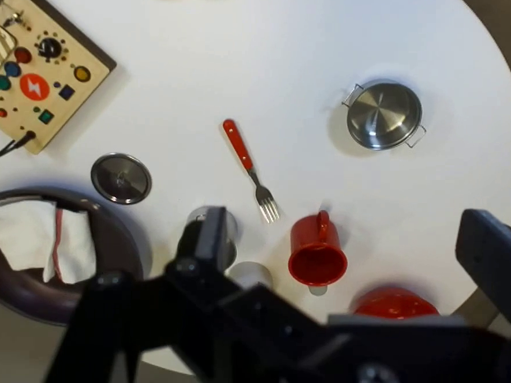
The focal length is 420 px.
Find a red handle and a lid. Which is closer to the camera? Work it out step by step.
Red handle: pixel (230, 130), depth: about 62.9 cm
Lid: pixel (120, 176), depth: about 69.3 cm
Comparison: 62.9 < 69.3
Answer: red handle
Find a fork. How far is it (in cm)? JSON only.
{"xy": [267, 203], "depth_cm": 69.7}
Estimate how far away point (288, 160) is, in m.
0.660
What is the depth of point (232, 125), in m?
0.626
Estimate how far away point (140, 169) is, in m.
0.684
